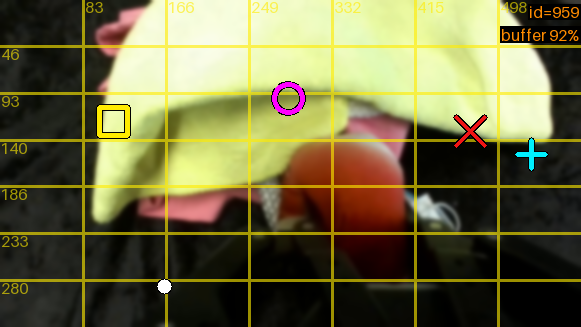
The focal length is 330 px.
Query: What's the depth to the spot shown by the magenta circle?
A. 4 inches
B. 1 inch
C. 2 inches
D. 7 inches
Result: D
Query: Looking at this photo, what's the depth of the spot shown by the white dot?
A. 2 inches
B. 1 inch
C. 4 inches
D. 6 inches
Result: C
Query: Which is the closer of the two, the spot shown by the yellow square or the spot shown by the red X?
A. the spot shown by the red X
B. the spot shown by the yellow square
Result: B
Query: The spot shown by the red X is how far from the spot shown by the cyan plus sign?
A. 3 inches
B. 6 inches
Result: A
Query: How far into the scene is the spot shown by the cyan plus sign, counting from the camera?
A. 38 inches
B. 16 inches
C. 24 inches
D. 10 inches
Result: D
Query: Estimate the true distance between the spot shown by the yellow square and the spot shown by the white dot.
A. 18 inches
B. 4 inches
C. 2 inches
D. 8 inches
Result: B
